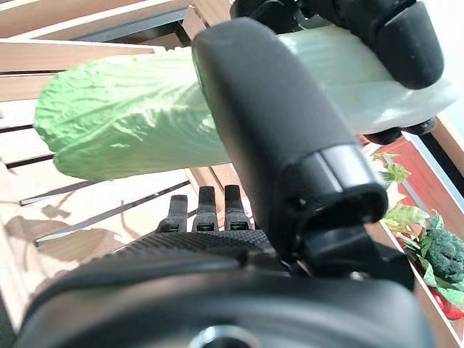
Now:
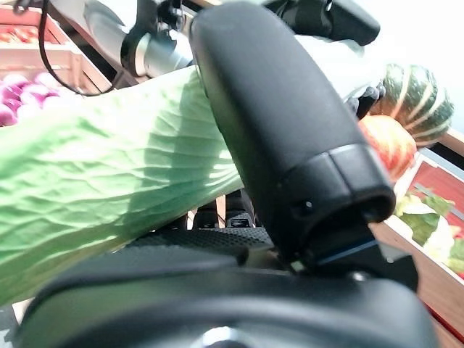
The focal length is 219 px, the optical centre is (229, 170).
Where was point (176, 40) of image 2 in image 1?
out of view
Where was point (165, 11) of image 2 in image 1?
out of view
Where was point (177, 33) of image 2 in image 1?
out of view
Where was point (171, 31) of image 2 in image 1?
out of view
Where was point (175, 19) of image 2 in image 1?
out of view
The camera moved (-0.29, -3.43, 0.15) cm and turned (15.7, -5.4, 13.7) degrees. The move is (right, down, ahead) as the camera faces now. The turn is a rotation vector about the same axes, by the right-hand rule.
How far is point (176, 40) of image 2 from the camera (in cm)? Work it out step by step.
Same point in image 1: out of view, so can't triangulate
Estimated depth ≈ 18.9 cm
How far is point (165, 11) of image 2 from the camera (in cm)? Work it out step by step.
Same point in image 1: out of view, so can't triangulate
Estimated depth ≈ 17.9 cm
